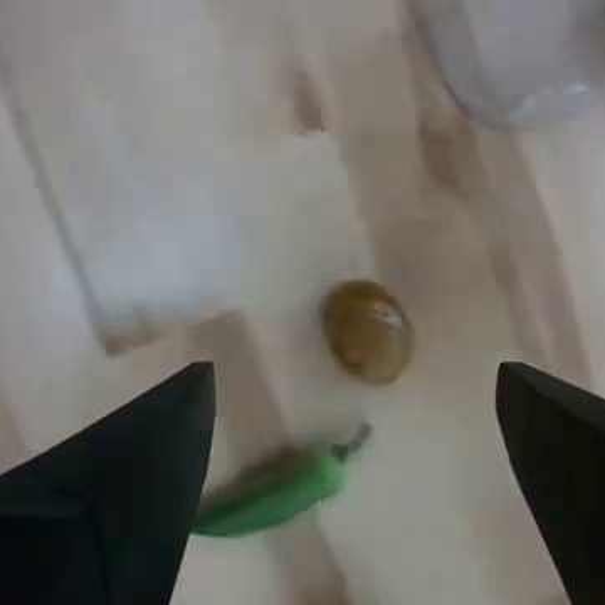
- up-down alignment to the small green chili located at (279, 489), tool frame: Down: 54 mm.
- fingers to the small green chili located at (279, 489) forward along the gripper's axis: 36 mm.
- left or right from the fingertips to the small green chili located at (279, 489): Left.
